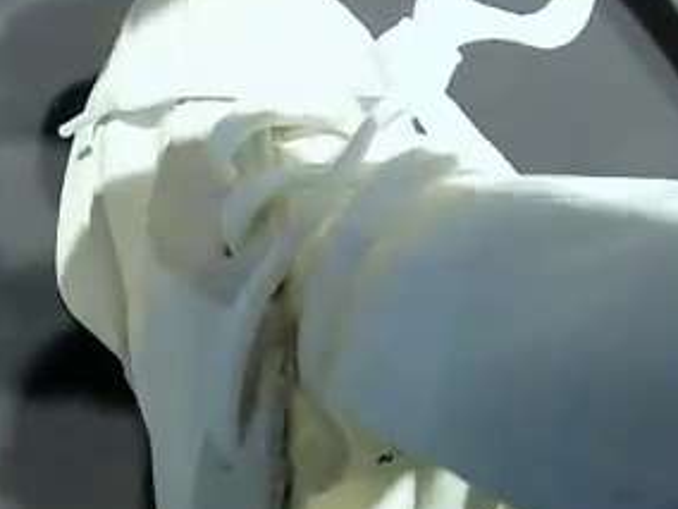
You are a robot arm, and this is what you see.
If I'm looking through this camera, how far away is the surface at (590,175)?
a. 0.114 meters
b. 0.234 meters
b
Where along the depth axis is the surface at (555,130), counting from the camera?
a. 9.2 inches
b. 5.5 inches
a
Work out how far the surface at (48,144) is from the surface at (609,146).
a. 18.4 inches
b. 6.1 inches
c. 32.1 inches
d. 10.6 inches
d
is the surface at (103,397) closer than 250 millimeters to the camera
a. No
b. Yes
b
